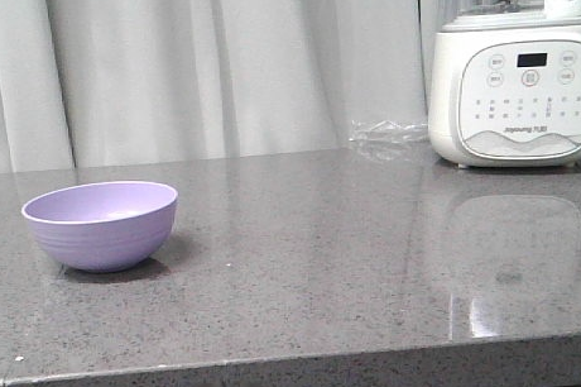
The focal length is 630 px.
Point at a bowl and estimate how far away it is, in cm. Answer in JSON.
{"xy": [99, 228], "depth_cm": 49.0}
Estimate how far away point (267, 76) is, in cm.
96.3
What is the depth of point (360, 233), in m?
0.602
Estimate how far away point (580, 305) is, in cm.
43.3
